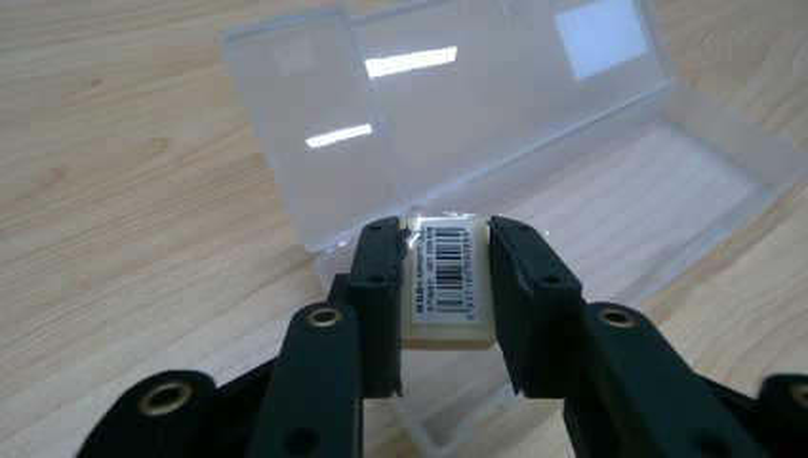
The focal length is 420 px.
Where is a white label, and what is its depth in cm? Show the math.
Pixel: (444, 247)
Endpoints: (412, 271), (477, 271)
Span in pixels = 477 - 412 = 65 px
True span ≈ 1.5 cm
Distance = focal length × true span / span in pixels = 420 × 1.5 / 65 = 9.7 cm
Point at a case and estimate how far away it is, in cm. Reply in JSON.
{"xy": [483, 107], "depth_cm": 17.1}
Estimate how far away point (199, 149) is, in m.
0.19
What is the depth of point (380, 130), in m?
0.15
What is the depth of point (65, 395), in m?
0.13
